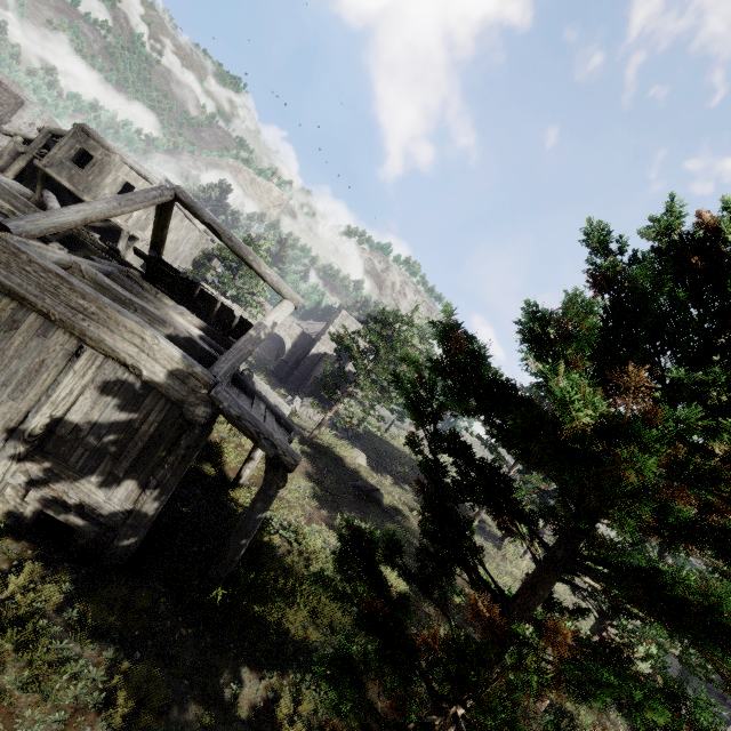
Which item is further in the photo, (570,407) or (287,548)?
(287,548)

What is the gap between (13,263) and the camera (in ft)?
21.0

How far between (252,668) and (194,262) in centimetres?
2482

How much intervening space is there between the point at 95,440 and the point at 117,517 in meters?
1.59

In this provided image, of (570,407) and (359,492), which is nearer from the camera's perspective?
(570,407)

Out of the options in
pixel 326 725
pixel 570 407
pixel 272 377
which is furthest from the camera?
pixel 272 377

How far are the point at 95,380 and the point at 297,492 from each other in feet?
31.1

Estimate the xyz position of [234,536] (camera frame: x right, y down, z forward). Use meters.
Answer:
(-2.79, 3.64, 7.80)

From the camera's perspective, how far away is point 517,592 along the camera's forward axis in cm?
465

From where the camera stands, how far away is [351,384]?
1972 centimetres

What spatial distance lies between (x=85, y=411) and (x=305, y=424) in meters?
17.7

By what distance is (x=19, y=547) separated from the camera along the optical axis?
6.52 meters

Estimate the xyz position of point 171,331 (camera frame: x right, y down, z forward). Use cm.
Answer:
(-487, -85, 920)

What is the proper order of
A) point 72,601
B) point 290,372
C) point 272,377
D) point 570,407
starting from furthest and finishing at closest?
point 290,372
point 272,377
point 72,601
point 570,407

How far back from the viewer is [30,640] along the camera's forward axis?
5230 millimetres

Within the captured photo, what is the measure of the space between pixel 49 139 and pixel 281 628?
27567 millimetres

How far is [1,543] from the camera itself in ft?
20.9

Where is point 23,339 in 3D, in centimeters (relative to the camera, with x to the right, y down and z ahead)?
(-611, -46, 653)

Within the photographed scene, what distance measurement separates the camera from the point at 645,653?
4516mm

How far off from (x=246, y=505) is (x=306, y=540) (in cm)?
226

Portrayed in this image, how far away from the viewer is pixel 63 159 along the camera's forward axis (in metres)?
18.8

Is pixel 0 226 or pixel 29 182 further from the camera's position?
pixel 29 182

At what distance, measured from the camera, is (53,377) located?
671 cm
